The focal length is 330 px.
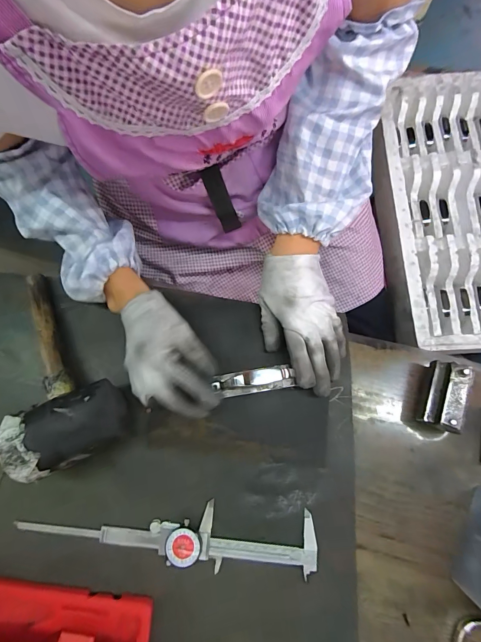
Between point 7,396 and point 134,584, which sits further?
point 7,396

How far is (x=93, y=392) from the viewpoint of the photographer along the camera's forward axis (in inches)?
13.28

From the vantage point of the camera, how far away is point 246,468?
1.231 feet

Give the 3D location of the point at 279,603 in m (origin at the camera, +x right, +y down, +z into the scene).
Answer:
(0.041, 0.295, 0.350)

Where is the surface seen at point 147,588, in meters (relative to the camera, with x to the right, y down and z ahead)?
(-0.098, 0.280, 0.348)

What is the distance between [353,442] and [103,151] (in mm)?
385

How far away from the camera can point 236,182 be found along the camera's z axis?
1.311ft

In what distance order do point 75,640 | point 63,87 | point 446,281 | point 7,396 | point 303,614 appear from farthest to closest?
1. point 446,281
2. point 7,396
3. point 303,614
4. point 75,640
5. point 63,87

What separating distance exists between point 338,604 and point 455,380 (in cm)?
26.0

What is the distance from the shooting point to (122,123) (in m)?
0.250

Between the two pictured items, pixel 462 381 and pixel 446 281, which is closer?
pixel 462 381

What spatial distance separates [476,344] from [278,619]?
0.489 m

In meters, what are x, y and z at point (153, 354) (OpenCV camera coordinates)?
(-0.091, 0.035, 0.345)

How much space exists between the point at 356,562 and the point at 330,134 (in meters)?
0.453

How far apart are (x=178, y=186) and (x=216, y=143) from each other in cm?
11.8

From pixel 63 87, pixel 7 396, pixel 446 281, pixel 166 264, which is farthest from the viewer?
pixel 446 281

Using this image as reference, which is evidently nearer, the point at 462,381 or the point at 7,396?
the point at 462,381

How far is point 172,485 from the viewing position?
0.372 m

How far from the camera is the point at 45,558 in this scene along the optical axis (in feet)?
1.179

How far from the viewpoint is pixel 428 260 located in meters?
0.589

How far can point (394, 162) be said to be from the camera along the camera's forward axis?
0.629 m

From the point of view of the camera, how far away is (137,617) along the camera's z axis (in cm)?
33.2

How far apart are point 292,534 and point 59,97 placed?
442 mm
